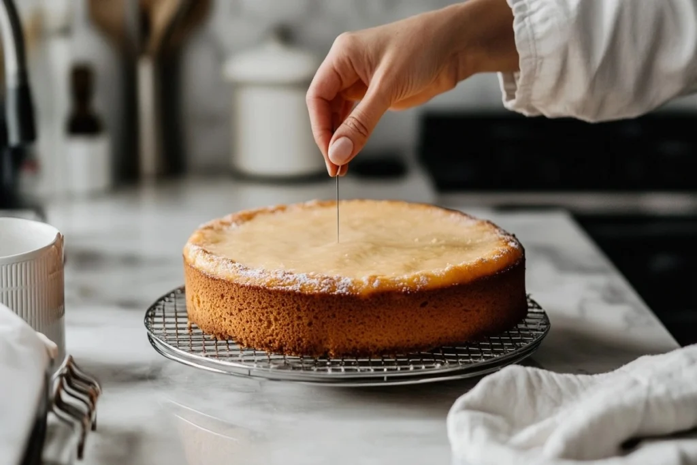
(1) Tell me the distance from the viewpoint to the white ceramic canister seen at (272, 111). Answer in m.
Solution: 1.60 meters
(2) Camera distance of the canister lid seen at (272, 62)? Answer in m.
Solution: 1.58 meters
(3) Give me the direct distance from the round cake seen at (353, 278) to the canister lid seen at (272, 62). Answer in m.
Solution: 0.66 meters
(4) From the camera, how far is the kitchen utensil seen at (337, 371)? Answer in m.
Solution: 0.93 meters
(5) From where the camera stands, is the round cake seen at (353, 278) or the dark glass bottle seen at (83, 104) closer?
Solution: the round cake
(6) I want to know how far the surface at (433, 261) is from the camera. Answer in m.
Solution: 1.01 meters
